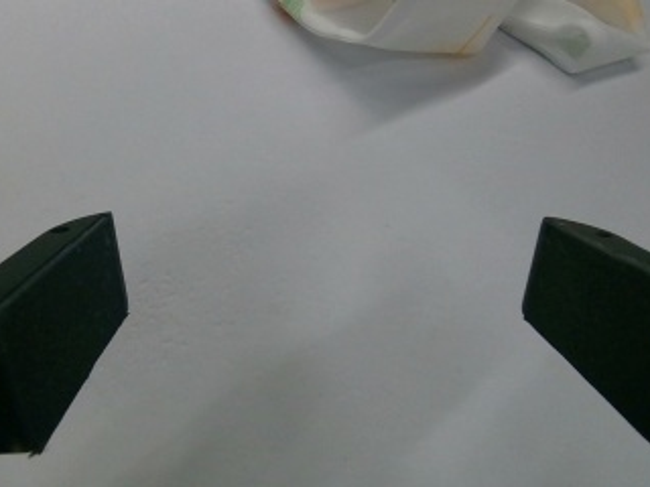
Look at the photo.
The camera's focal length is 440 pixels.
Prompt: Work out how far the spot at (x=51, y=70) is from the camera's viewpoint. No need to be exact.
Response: Close to 24 cm.

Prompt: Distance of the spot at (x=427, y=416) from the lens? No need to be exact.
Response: Approximately 14 cm.

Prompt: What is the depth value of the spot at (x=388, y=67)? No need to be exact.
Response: Roughly 25 cm from the viewpoint.

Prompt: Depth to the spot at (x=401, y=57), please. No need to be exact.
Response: 25 cm, roughly.

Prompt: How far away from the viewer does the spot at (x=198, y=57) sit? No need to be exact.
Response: Roughly 25 cm.

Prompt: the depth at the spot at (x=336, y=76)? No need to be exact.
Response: Estimated at 24 cm.

